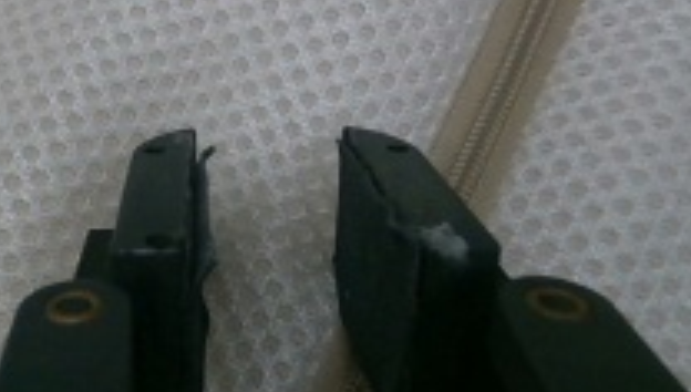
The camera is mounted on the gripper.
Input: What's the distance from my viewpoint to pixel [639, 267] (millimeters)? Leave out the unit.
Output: 129
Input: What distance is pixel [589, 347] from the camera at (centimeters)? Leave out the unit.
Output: 6.8
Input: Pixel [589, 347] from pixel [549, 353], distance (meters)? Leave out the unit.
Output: 0.004
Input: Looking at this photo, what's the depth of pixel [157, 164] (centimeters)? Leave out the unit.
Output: 8.8
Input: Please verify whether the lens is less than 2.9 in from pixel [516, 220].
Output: no
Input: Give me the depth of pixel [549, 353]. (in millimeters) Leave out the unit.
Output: 66
